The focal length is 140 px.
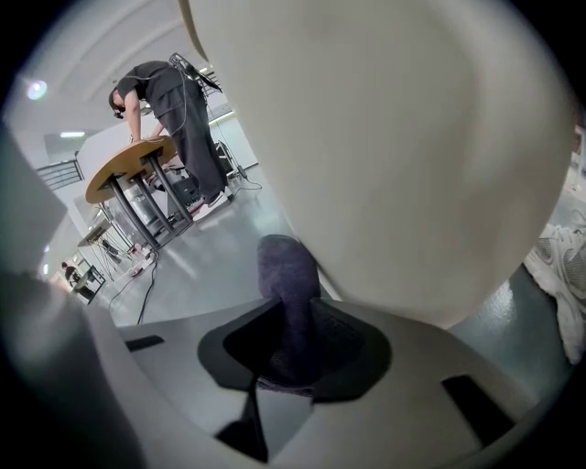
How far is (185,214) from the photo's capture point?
109.5 centimetres

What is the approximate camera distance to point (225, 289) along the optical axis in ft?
0.93

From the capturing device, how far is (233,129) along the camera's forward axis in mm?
4115

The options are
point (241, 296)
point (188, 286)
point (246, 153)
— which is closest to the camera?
point (241, 296)

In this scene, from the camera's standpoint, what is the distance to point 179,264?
485 mm

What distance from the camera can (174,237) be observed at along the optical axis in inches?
36.38

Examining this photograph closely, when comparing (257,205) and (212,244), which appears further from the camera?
(257,205)

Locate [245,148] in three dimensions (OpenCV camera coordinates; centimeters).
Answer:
(-179.8, -304.0, 457.9)

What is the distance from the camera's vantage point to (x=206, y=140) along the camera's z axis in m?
0.76

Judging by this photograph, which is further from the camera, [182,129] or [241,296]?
[182,129]

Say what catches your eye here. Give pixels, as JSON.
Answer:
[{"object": "dark cloth", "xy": [286, 302]}]

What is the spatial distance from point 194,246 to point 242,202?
1.387 feet

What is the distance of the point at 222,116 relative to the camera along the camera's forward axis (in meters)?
3.70

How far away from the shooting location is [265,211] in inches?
23.29

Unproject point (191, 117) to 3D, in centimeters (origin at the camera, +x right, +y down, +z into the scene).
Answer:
(-65.4, -72.0, 61.2)

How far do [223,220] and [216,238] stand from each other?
200 mm

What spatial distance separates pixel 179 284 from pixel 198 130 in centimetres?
92.9

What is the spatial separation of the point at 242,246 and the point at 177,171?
1.92 meters
